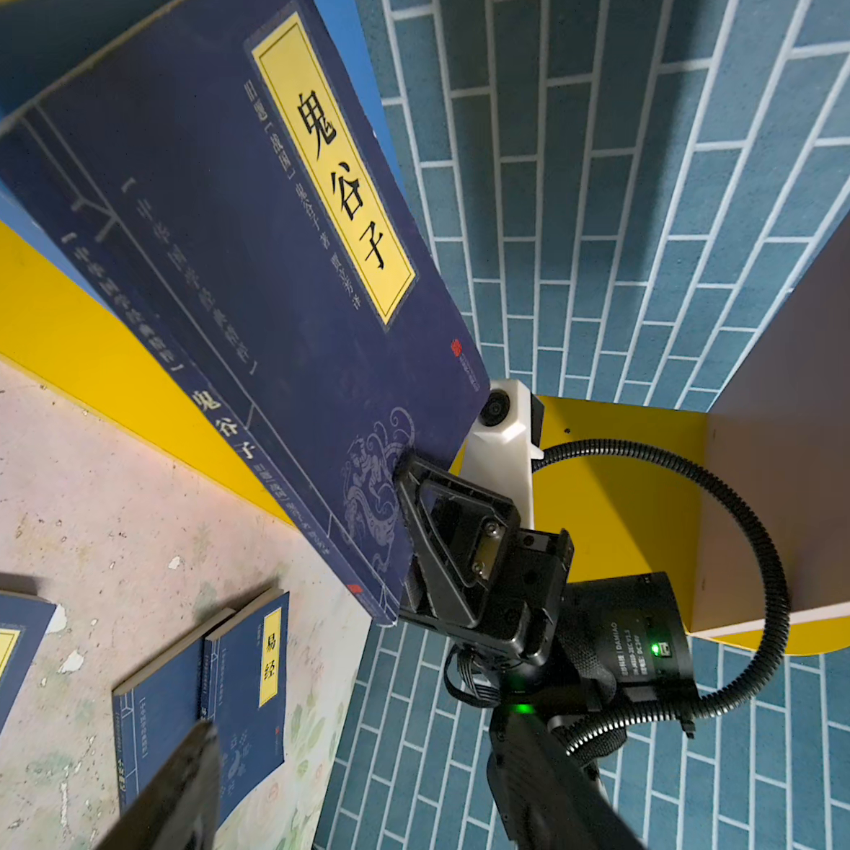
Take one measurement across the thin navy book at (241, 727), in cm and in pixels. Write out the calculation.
Physical size ≈ 18.6 cm
Opposite edges: (240, 802), (245, 607)
Apparent size = √((245 − 240)² + (802 − 607)²) = 195 px
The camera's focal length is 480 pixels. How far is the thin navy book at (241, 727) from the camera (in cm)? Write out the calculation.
Depth = focal length × physical size ÷ apparent size = 480 × 18.6 ÷ 195 = 45.8 cm
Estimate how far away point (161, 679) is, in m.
0.375
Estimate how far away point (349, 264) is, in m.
0.168
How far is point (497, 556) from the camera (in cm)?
21.6
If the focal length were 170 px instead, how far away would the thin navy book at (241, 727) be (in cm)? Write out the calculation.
Depth = focal length × physical size ÷ apparent size = 170 × 18.6 ÷ 195 = 16.2 cm
